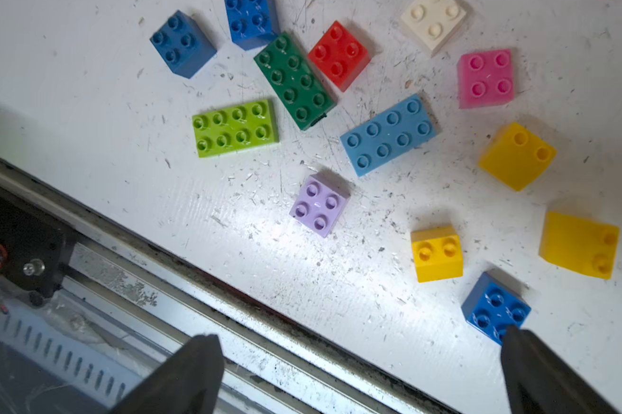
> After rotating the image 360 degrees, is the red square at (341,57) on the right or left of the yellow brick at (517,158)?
left
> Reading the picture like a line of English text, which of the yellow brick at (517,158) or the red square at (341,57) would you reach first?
the red square
